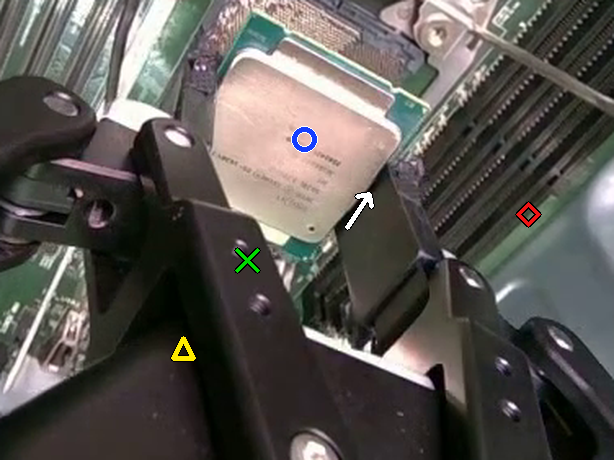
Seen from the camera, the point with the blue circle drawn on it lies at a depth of 14.6 cm.
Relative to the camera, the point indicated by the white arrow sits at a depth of 15.6 cm.
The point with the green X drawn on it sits 8.8 cm from the camera.
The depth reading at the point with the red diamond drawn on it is 19.3 cm.
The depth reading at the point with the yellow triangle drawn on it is 7.8 cm.
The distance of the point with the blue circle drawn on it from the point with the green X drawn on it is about 6.4 cm.
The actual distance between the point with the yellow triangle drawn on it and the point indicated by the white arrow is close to 8.7 cm.
